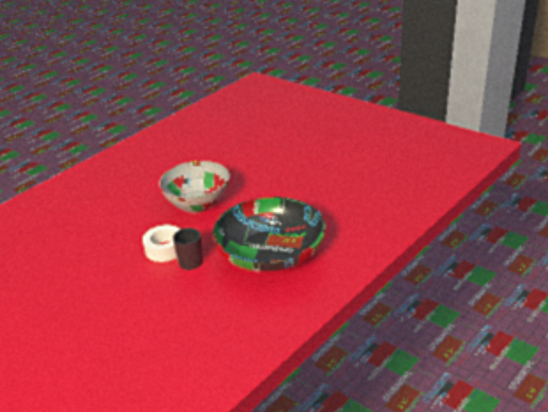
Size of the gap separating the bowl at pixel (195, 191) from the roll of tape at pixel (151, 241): 1.5 in
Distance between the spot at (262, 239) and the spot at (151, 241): 5.5 in
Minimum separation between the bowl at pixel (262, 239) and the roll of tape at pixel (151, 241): 1.7 in
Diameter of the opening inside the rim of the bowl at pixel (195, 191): 3.6 in
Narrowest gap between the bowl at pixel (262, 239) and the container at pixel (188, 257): 0.5 in
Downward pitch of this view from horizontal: 34°
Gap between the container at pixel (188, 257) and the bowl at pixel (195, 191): 2.6 in
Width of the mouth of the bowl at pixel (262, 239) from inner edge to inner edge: 5.0 in
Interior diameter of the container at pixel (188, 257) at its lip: 1.2 in
